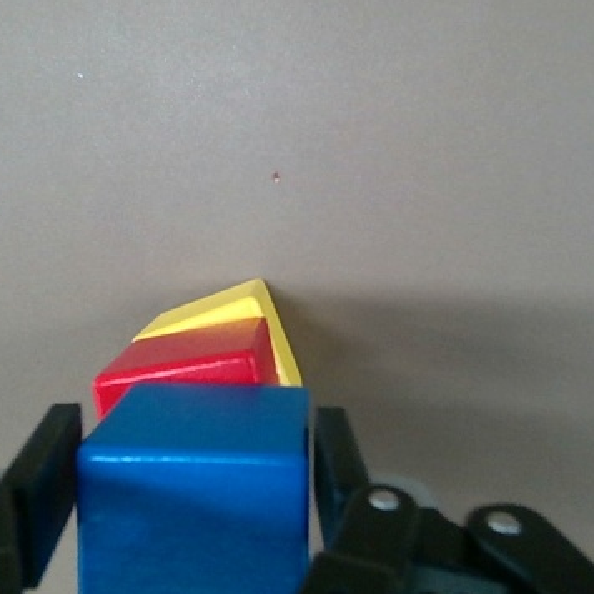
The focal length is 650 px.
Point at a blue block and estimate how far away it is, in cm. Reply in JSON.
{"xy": [192, 470], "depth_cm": 13.1}
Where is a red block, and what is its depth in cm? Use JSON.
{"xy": [232, 353], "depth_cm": 17.7}
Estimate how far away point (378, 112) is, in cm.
27.2
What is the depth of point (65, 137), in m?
0.284
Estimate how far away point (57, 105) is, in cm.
28.4
